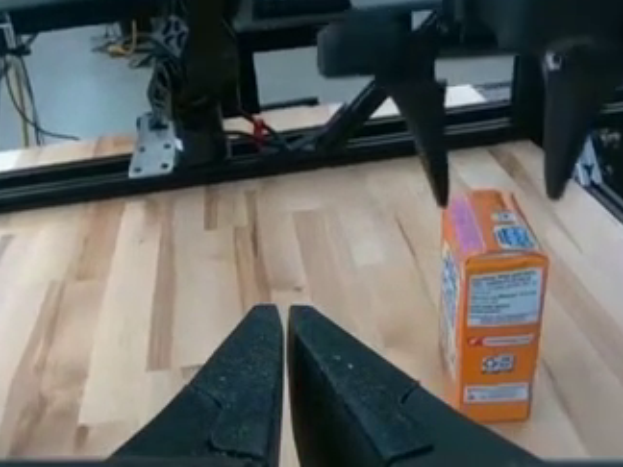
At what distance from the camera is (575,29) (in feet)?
0.92

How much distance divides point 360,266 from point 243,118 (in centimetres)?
35.3

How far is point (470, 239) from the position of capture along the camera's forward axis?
13.83 inches

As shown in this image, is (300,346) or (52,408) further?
(52,408)

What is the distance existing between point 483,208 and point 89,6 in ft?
2.78

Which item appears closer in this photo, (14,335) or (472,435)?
(472,435)

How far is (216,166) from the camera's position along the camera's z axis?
0.69 m

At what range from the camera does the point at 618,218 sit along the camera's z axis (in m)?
0.58

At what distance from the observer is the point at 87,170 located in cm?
70.4

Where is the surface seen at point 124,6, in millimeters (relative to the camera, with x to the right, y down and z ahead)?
(-310, -376, 990)

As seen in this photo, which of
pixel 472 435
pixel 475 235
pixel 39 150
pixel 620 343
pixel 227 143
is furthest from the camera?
pixel 39 150

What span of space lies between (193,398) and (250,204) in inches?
22.80

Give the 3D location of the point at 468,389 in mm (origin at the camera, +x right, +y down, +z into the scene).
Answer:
(90, 92, 384)

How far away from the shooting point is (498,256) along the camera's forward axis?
0.34 metres

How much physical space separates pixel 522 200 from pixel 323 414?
572 millimetres

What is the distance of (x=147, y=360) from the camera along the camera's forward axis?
0.46m

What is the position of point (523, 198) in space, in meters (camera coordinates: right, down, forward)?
(0.197, -0.033, 0.618)

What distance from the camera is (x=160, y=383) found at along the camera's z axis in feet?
1.44

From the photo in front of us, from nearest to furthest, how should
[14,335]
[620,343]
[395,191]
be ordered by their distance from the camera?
[620,343], [14,335], [395,191]

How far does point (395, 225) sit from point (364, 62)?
29.4 cm

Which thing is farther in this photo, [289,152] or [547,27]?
[289,152]

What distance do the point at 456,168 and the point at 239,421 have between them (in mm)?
638

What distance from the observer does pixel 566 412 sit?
1.332 feet
